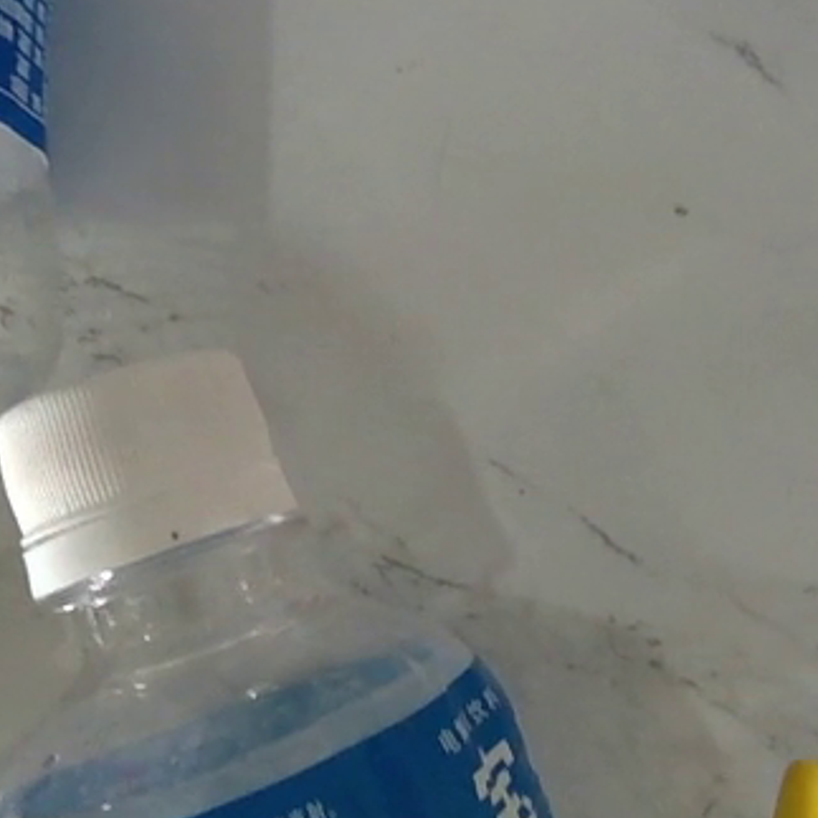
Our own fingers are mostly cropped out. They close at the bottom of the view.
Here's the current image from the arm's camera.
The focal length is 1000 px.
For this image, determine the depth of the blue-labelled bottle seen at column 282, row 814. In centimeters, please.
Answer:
8.9 centimetres
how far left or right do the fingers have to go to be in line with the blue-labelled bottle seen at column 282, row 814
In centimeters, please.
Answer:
left by 0.7 centimetres
